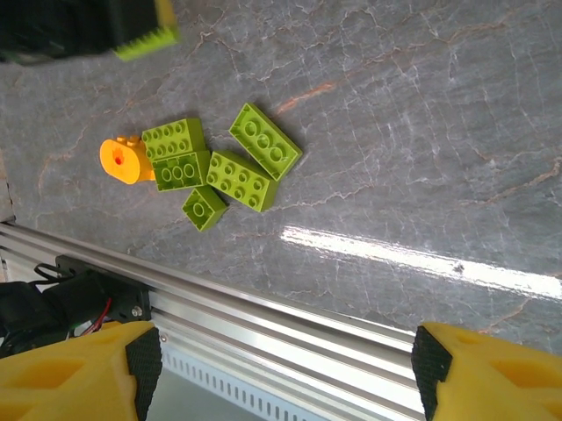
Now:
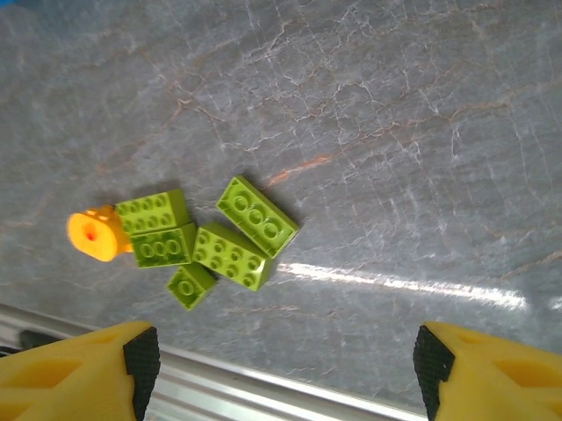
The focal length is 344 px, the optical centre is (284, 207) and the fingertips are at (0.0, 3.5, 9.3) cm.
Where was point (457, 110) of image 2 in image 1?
[455, 32]
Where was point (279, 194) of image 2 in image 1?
[286, 121]
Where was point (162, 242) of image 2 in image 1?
[180, 166]
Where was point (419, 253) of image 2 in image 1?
[412, 176]
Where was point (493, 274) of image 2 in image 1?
[480, 198]
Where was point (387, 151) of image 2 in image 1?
[387, 76]
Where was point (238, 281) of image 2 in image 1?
[244, 201]
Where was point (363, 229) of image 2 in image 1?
[361, 154]
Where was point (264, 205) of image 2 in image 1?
[272, 131]
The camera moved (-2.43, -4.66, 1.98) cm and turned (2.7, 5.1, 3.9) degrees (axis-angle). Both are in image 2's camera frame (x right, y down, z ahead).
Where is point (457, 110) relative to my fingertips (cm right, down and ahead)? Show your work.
Match in image 1: (455, 32)
Lens distortion: small
Corrected for the turn = (455, 32) rotated by (-2.7, -5.1, -3.9) degrees = (404, 48)
Shift in y = 48 - 110 = -62 px
Pixels from centre = 48 - 207 = -159 px
Depth = (focal length × move down - pixels from centre × move ahead) / shift = (344 × (-4.66) - (-159) × 1.98) / (-62) = (-1603.04 - (-314.82)) / (-62) = -1288.22 / (-62) = 20.8 cm
Right of the camera = (x - centre x) × depth / focal length = (457 - 284) × 20.8 / 344 = 10.5 cm
Down from the camera = (y - centre y) × depth / focal length = (110 - 207) × 20.8 / 344 = -5.9 cm
From the fingertips = (right, down, depth) - fingertips = (10.5, -5.9, 20.8) - (0.0, 3.5, 9.3) = (10.5, -9.4, 11.5) cm
Between the fingers? no
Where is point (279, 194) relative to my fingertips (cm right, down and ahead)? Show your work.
Match in image 1: (286, 121)
Lens distortion: small
Corrected for the turn = (286, 121) rotated by (-2.7, -5.1, -3.9) degrees = (250, 139)
Shift in y = 139 - 194 = -55 px
Pixels from centre = 139 - 207 = -68 px
Depth = (focal length × move down - pixels from centre × move ahead) / shift = (344 × (-4.66) - (-68) × 1.98) / (-55) = (-1603.04 - (-134.64)) / (-55) = -1468.4 / (-55) = 26.7 cm
Right of the camera = (x - centre x) × depth / focal length = (279 - 284) × 26.7 / 344 = -0.4 cm
Down from the camera = (y - centre y) × depth / focal length = (194 - 207) × 26.7 / 344 = -1.0 cm
From the fingertips = (right, down, depth) - fingertips = (-0.4, -1.0, 26.7) - (0.0, 3.5, 9.3) = (-0.4, -4.5, 17.4) cm
Between the fingers? no
